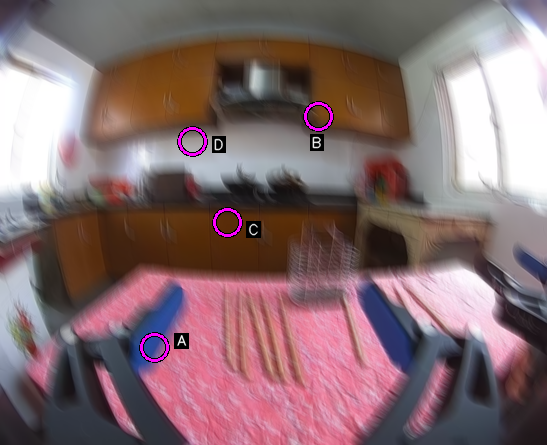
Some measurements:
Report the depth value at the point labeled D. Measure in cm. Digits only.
195.9
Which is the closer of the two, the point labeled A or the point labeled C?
point labeled A
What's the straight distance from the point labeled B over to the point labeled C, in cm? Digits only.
118.5
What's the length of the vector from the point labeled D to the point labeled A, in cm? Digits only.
222.8
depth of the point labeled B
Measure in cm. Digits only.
164.5
